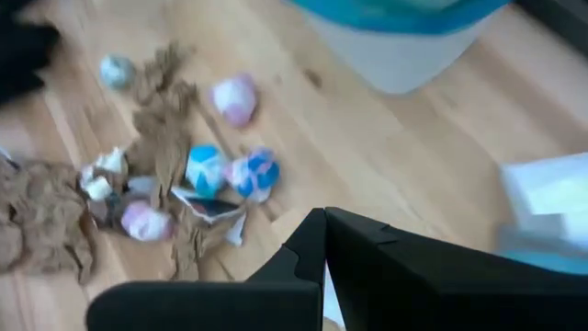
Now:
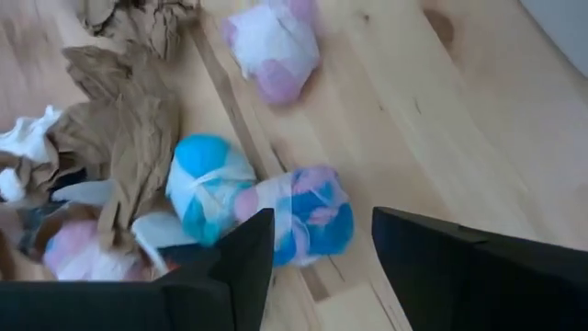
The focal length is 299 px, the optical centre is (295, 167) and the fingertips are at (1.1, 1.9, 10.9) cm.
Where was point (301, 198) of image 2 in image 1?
[252, 161]
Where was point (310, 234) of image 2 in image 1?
[258, 177]
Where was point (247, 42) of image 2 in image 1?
[221, 98]
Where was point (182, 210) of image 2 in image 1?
[195, 181]
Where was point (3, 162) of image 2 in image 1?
[98, 174]
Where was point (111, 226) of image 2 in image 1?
[158, 196]
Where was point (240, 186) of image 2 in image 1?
[223, 165]
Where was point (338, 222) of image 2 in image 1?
[272, 170]
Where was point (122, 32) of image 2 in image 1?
[157, 102]
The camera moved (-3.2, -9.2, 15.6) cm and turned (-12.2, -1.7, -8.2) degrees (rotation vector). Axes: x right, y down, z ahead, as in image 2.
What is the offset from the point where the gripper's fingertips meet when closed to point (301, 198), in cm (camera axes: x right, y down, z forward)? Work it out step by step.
Match in image 1: (252, 161)
Lens distortion: small
Corrected for the turn = (252, 161) rotated by (12.2, 1.7, 8.2) degrees = (266, 91)
Parallax in y = 91 - 198 = -107 px
Pixels from centre = 91 - 167 = -76 px
Depth = (focal length × move down - pixels from centre × move ahead) / parallax = (299 × (-9.2) - (-76) × 15.6) / (-107) = (-2750.8 - (-1185.6)) / (-107) = -1565.2 / (-107) = 14.6 cm
Right of the camera = (x - centre x) × depth / focal length = (301 - 295) × 14.6 / 299 = 0.3 cm
Down from the camera = (y - centre y) × depth / focal length = (198 - 167) × 14.6 / 299 = 1.5 cm
Offset = (right, down, depth) - fingertips = (0.3, 1.5, 14.6) - (1.1, 1.9, 10.9) = (-0.8, -0.4, 3.7) cm
Between the fingers? no
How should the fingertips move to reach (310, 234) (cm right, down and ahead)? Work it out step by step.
Match in image 1: (258, 177)
Lens distortion: small
Corrected for the turn = (258, 177) rotated by (12.2, 1.7, 8.2) degrees = (270, 108)
Parallax in y = 108 - 234 = -126 px
Pixels from centre = 108 - 167 = -59 px
Depth = (focal length × move down - pixels from centre × move ahead) / parallax = (299 × (-9.2) - (-59) × 15.6) / (-126) = (-2750.8 - (-920.4)) / (-126) = -1830.4 / (-126) = 14.5 cm
Right of the camera = (x - centre x) × depth / focal length = (310 - 295) × 14.5 / 299 = 0.7 cm
Down from the camera = (y - centre y) × depth / focal length = (234 - 167) × 14.5 / 299 = 3.2 cm
Offset = (right, down, depth) - fingertips = (0.7, 3.2, 14.5) - (1.1, 1.9, 10.9) = (-0.4, 1.3, 3.6) cm
Between the fingers? no
